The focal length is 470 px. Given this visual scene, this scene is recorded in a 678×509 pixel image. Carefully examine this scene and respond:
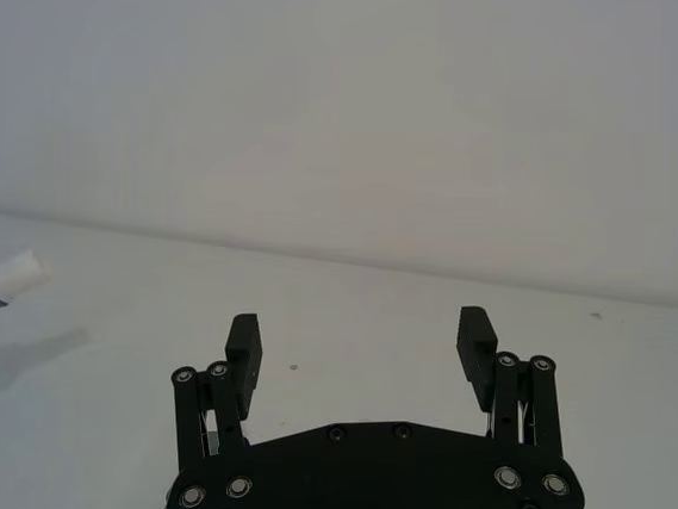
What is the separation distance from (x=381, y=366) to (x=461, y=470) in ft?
0.828

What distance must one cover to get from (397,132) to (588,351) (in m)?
0.246

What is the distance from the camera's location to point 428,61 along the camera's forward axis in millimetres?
387

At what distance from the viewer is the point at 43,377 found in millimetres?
334

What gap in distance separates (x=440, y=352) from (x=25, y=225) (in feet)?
1.542

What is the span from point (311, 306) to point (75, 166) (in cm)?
30.9

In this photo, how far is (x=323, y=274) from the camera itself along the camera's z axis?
18.29 inches

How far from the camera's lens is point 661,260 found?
16.96 inches

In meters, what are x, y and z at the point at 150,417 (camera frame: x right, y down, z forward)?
(-0.125, 0.109, 0.308)

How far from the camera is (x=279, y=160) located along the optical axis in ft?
1.500

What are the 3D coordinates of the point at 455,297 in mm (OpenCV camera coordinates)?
(110, 41, 441)

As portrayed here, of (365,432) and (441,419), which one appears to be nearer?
(365,432)

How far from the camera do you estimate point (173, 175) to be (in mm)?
490

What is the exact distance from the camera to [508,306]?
0.432 meters

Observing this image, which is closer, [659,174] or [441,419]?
[441,419]

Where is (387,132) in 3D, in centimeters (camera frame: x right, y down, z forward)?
(4.4, -10.9, 42.2)

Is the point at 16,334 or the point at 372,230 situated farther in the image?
the point at 372,230

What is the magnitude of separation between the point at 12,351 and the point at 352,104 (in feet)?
1.112

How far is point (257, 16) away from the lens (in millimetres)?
396

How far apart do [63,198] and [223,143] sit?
21.5 cm

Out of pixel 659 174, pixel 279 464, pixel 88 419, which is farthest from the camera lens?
pixel 659 174

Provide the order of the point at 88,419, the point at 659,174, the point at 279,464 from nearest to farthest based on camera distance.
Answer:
1. the point at 279,464
2. the point at 88,419
3. the point at 659,174

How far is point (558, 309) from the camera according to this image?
0.431 metres
